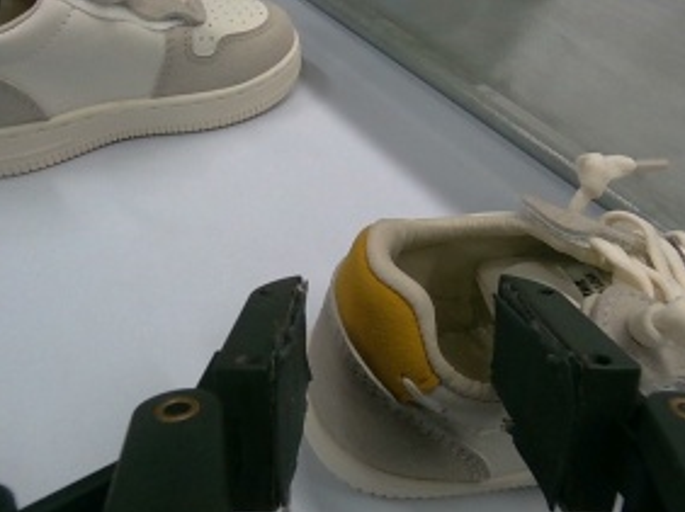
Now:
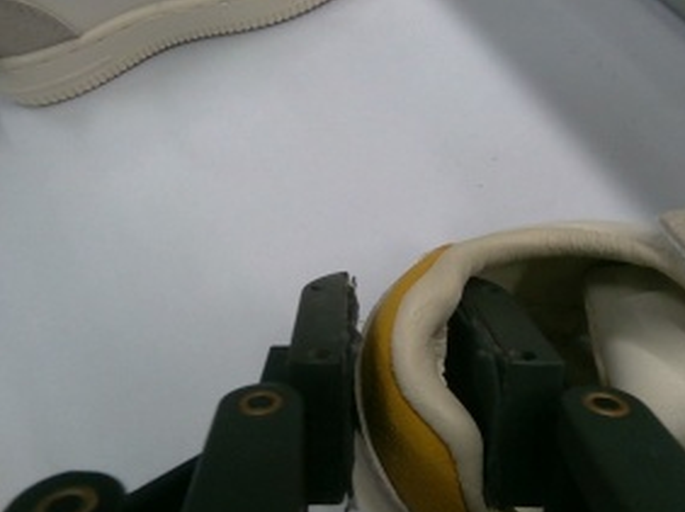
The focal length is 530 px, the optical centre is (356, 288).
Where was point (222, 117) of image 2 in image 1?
[169, 191]
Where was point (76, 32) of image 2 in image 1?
[47, 115]
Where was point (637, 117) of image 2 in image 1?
[490, 197]
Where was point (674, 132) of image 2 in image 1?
[515, 206]
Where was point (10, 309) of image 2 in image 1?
out of view
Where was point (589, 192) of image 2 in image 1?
hidden
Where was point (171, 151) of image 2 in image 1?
[123, 215]
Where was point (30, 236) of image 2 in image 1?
out of view
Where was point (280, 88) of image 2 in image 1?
[219, 172]
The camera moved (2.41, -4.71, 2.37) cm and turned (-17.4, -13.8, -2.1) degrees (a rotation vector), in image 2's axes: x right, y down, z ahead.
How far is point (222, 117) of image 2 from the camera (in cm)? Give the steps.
Same point in image 1: (169, 191)
Lens distortion: small
Corrected for the turn = (169, 191) rotated by (17.4, 13.8, 2.1) degrees = (299, 14)
Disparity in y = 14 − 117 = -103 px
Pixels from centre = 14 − 288 = -274 px
Depth = (focal length × move down − pixels from centre × move ahead) ÷ disparity = (530 × (-4.71) − (-274) × 2.37) ÷ (-103) = (-2496.3 − (-649.38)) ÷ (-103) = -1846.92 ÷ (-103) = 17.9 cm
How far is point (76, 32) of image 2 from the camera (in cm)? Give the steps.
Same point in image 1: (47, 115)
Lens distortion: small
Corrected for the turn = (47, 115) rotated by (17.4, 13.8, 2.1) degrees = (176, -68)
Disparity in x = 176 − 76 = 100 px
Pixels from centre = 176 − 356 = -180 px
Depth = (focal length × move right − pixels from centre × move ahead) ÷ disparity = (530 × 2.41 − (-180) × 2.37) ÷ 100 = (1277.3 − (-426.6)) ÷ 100 = 1703.9 ÷ 100 = 17.0 cm
